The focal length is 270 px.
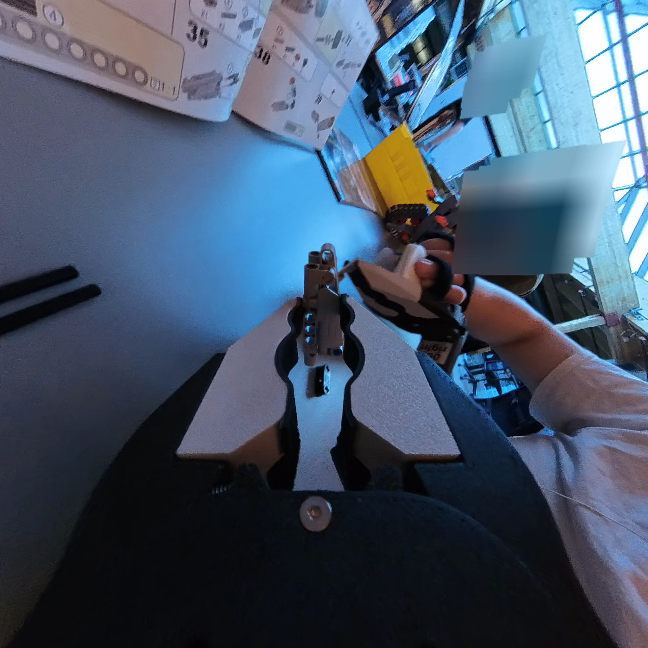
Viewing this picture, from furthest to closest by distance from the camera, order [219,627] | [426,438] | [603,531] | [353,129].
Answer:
1. [353,129]
2. [603,531]
3. [426,438]
4. [219,627]

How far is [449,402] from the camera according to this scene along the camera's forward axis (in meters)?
0.08

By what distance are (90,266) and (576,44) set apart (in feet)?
23.61

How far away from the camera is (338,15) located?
8.86 inches

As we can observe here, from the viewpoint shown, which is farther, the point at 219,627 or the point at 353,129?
the point at 353,129

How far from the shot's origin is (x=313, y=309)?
140mm

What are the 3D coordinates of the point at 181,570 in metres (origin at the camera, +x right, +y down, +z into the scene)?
(-0.023, 0.039, 0.044)

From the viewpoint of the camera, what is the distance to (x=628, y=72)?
14.056ft

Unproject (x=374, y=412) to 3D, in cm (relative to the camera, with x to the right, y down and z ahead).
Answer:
(1.4, 2.4, 7.4)

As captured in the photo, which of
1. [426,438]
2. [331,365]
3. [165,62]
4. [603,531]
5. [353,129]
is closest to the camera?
[426,438]

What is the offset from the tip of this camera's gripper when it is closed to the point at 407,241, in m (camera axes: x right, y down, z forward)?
(0.194, -0.177, 0.474)

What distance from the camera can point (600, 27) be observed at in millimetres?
4495

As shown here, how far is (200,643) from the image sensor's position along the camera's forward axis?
3.8cm

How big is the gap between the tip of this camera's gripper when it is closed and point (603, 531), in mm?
372

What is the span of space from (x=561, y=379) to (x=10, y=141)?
0.54 metres

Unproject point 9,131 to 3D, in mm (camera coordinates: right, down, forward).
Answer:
(-112, -68, 97)

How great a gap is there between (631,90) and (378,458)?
755.6 cm

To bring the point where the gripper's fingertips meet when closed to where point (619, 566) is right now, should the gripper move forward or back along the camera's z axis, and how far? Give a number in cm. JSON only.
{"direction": "forward", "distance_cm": 9.3}

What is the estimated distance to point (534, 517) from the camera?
5.3 cm

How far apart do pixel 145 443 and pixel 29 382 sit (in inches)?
1.87

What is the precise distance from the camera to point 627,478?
0.964ft

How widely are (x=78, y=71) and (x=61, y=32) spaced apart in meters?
0.01

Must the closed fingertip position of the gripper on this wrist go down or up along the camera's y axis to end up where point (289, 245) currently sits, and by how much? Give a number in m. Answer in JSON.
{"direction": "up", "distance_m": 0.052}

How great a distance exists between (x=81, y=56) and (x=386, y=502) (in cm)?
20.0

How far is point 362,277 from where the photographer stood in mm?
235

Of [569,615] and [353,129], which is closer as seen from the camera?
[569,615]

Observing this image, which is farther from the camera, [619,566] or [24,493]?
[619,566]
